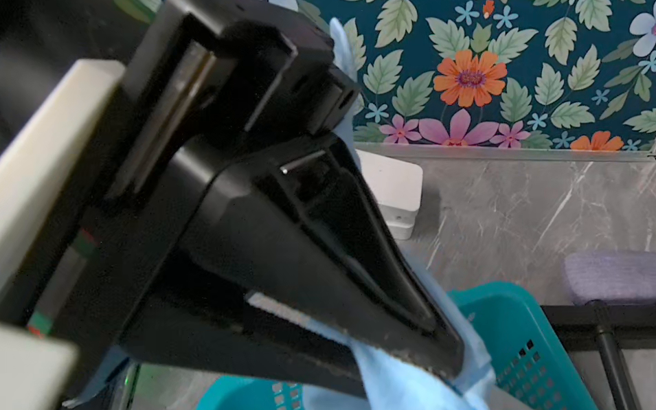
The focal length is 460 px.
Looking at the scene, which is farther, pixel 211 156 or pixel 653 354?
pixel 653 354

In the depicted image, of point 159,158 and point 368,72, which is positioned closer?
point 159,158

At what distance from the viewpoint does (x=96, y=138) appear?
0.342 feet

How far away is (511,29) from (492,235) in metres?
0.250

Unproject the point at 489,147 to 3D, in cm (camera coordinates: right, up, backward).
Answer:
(25.5, 8.5, -68.8)

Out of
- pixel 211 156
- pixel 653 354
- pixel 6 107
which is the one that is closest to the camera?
pixel 211 156

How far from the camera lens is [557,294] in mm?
483

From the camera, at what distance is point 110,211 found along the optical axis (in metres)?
0.111

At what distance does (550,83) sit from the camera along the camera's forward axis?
0.605 metres

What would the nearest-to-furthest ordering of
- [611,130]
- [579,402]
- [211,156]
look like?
[211,156], [579,402], [611,130]

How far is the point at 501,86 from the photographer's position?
24.14 inches

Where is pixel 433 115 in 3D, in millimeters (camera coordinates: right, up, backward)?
(157, 124, -657)

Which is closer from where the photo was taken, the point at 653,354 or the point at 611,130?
the point at 653,354

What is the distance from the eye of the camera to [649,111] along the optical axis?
2.056ft

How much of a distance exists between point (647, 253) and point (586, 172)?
0.521 ft

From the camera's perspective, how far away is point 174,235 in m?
0.107

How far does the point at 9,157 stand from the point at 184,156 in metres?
0.026

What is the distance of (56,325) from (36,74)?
2.11 inches

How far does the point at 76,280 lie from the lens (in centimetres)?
11.5

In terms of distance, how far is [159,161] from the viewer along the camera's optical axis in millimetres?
107

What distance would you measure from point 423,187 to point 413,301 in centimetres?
46.9

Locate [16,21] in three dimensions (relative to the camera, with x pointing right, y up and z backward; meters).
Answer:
(-0.070, 0.041, -0.130)

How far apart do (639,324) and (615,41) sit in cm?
35.9
